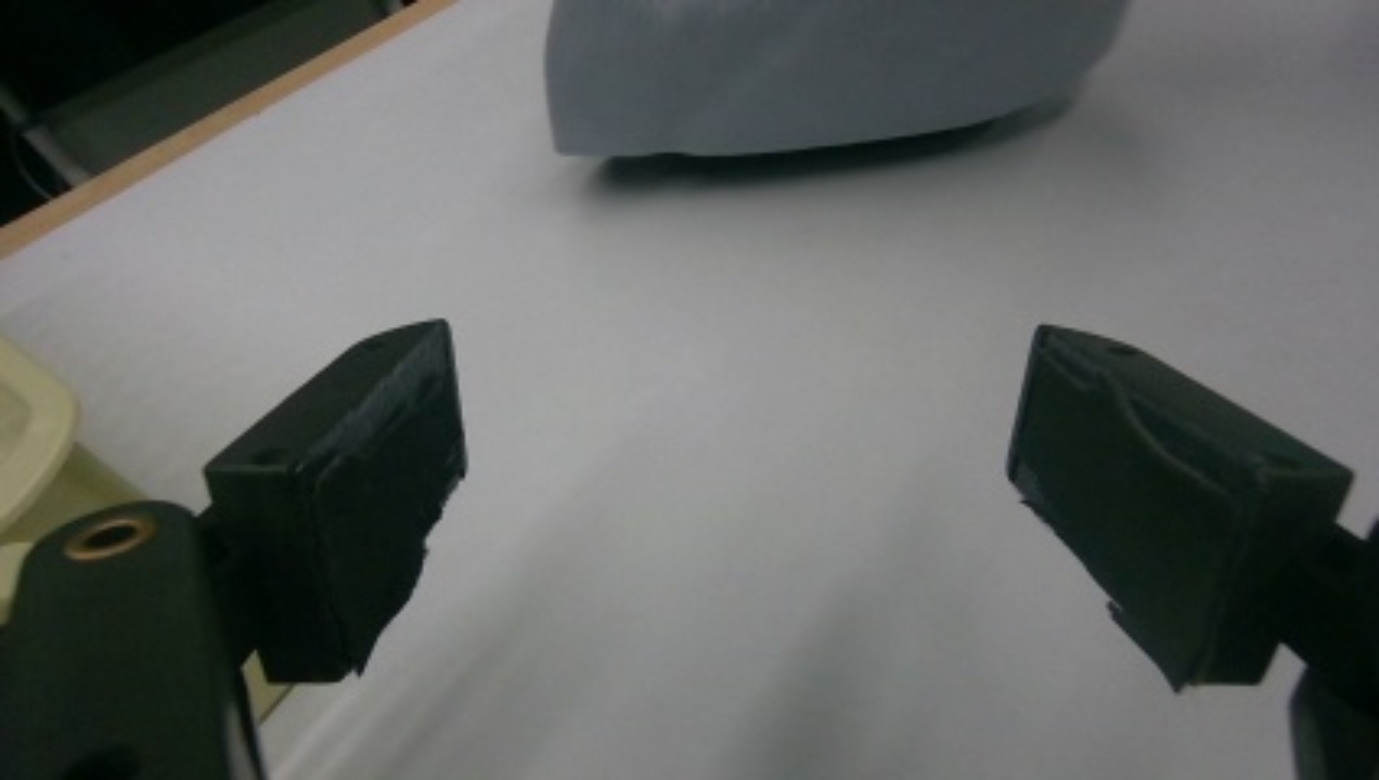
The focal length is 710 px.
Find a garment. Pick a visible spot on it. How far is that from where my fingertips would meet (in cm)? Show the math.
Where the fingertips would meet: at (752, 402), depth ≈ 11.2 cm
Garment: at (814, 66), depth ≈ 23.0 cm
Ahead = object depth - fingertip depth = 23.0 - 11.2 = 11.8 cm
Right of the fingertips ≈ 3.1 cm
Down from the fingertips ≈ -10.8 cm
Distance = √(ahead² + right² + down²) = √(11.8² + 3.1² + (-10.8)²) = 16.3 cm
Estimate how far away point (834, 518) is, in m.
0.164
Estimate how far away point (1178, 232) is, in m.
0.206
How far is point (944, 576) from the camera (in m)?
0.150
